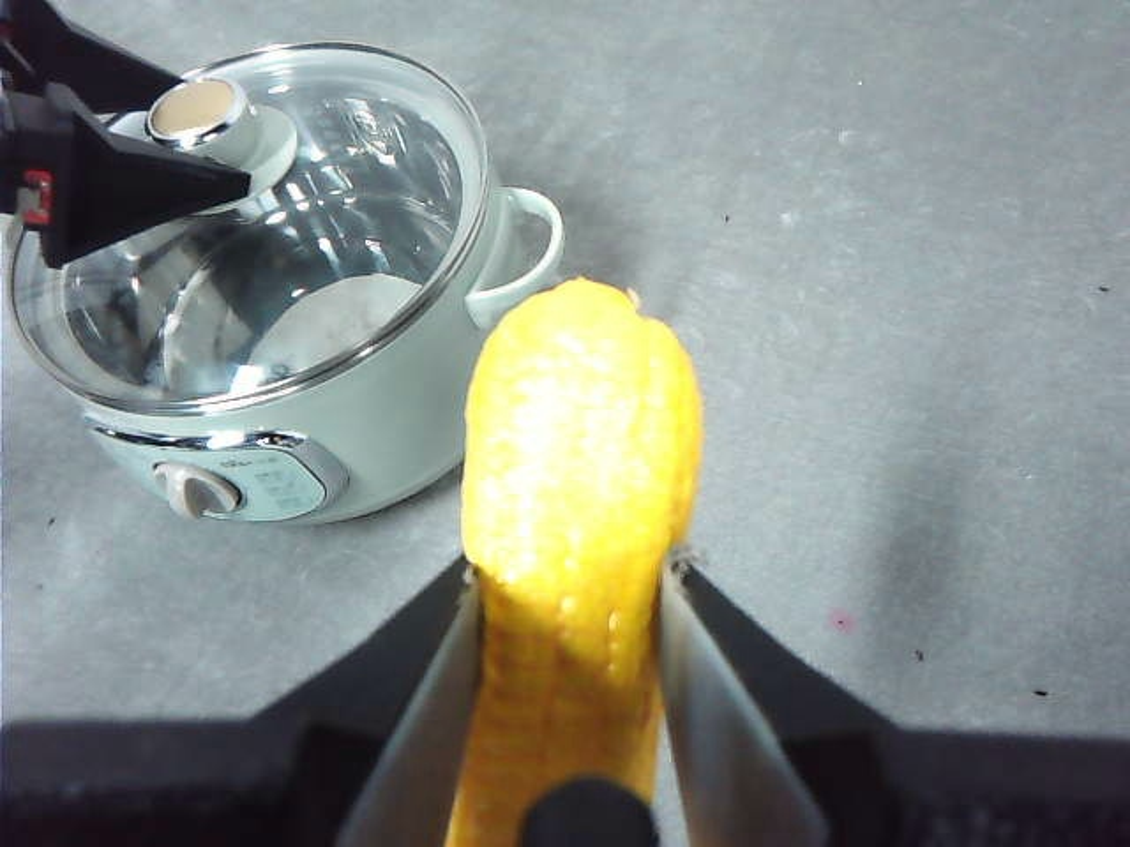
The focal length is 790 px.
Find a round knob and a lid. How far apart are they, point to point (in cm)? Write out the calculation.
Round knob: pixel (195, 489), depth ~ 36.1 cm
Lid: pixel (233, 304), depth ~ 46.3 cm
Gap across the image ~ 10.2 cm
Depth gap = 46.3 - 36.1 = 10.2 cm
Straight-line distance = sqrt(gap across the image**2 + depth gap**2) = sqrt(10.2**2 + 10.2**2) = 14.4 cm
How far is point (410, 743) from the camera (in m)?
0.089
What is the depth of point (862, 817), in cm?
6.5
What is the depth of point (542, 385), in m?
0.120
